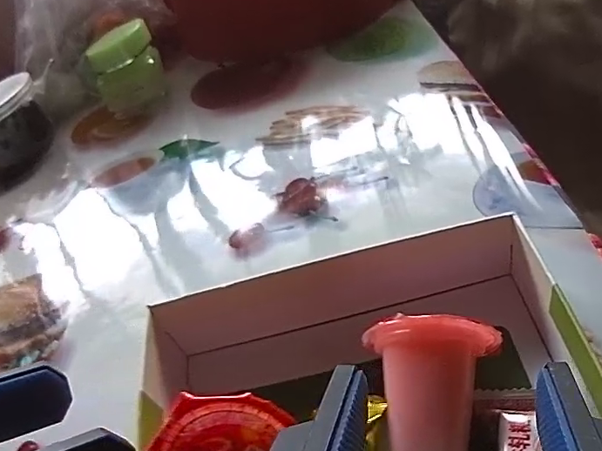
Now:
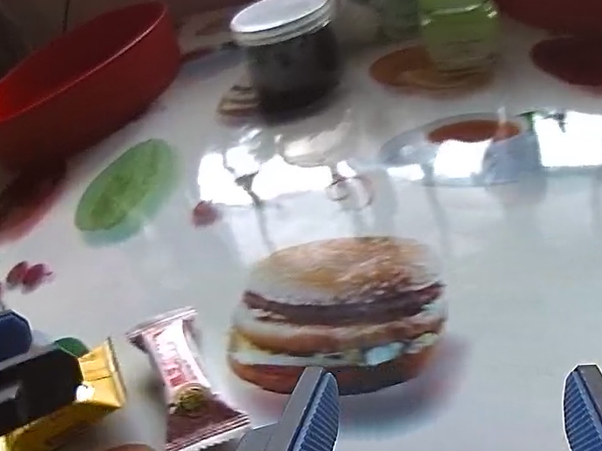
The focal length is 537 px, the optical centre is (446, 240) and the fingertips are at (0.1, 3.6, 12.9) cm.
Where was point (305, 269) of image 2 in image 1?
out of view
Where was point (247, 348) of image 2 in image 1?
out of view
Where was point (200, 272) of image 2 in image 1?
out of view
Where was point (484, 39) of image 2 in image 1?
[145, 86]
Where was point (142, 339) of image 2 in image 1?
out of view
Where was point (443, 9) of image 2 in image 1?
[110, 68]
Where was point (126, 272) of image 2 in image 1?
out of view
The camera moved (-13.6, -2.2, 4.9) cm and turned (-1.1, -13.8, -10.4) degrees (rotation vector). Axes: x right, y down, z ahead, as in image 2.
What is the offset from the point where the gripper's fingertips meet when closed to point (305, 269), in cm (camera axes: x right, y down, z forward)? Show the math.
Match in image 1: out of view, so can't triangulate
Depth by eye ≈ 23.5 cm
Right of the camera = (x − centre x) × depth ÷ focal length = (305 − 446) × 23.5 ÷ 537 = -6.2 cm
Down from the camera = (y − centre y) × depth ÷ focal length = (269 − 240) × 23.5 ÷ 537 = 1.3 cm
From the fingertips = (right, down, depth) − fingertips = (-6.2, 1.3, 23.5) − (0.1, 3.6, 12.9) = (-6.3, -2.3, 10.6) cm
Between the fingers? no
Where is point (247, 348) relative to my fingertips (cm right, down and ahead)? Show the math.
Match in image 1: out of view, so can't triangulate
Depth by eye ≈ 20.9 cm
Right of the camera ≈ -8.3 cm
Down from the camera ≈ 4.5 cm
From the fingertips = (right, down, depth) − fingertips = (-8.3, 4.5, 20.9) − (0.1, 3.6, 12.9) = (-8.4, 0.9, 8.0) cm
Between the fingers? no
